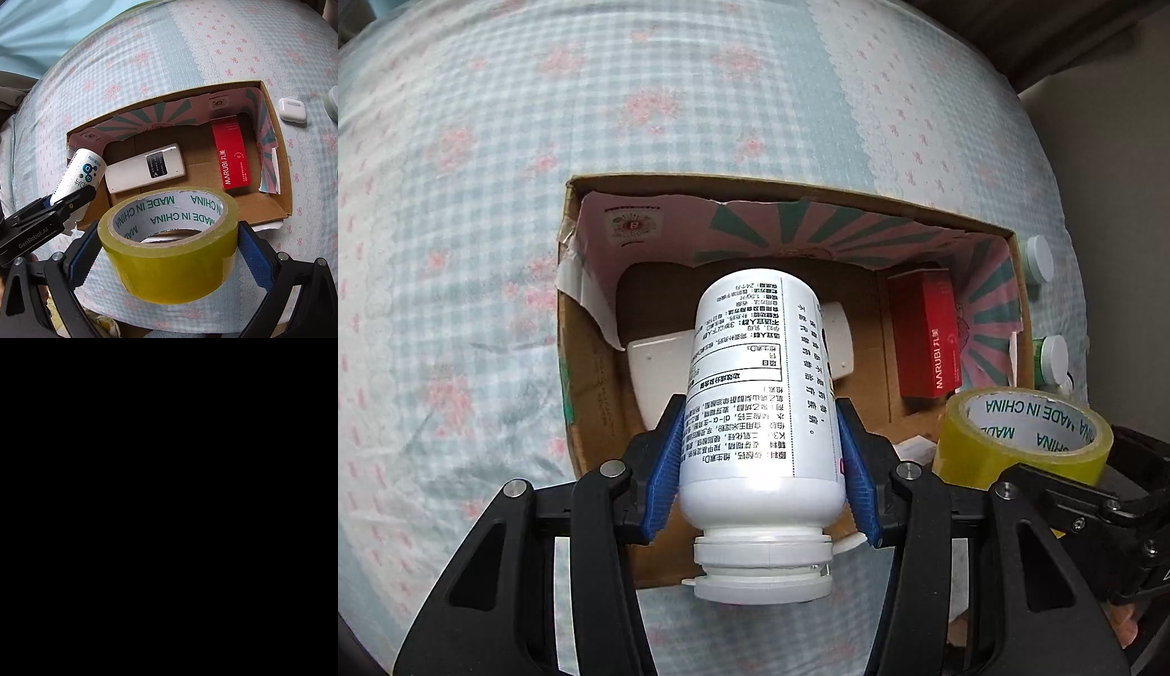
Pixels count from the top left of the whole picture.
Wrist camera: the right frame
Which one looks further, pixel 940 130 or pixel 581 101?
pixel 940 130

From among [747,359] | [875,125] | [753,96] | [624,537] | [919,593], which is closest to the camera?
[919,593]

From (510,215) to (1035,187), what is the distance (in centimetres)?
74.3

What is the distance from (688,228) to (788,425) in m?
0.121

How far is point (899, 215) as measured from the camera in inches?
6.90

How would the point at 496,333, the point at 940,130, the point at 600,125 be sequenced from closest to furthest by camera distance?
the point at 496,333 < the point at 600,125 < the point at 940,130

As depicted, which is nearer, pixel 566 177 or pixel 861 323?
pixel 566 177

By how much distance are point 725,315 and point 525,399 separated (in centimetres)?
16.7

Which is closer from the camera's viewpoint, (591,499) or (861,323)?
(591,499)

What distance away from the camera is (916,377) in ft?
0.849

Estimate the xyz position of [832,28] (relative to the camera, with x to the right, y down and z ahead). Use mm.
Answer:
(93, -376, 286)

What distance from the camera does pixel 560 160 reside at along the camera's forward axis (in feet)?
0.639

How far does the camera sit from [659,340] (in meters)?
0.195

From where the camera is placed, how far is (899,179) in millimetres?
294

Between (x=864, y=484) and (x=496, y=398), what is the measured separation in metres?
0.220

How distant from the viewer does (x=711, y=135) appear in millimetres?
233

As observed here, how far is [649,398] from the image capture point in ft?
0.626

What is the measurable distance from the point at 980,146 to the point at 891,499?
0.522m

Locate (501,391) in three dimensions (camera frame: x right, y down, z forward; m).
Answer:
(-0.164, 0.037, 0.179)

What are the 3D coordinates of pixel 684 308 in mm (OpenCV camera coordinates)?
(-45, -19, 217)

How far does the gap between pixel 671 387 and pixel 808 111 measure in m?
0.263

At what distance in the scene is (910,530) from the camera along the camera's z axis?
5.9 centimetres

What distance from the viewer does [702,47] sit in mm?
232
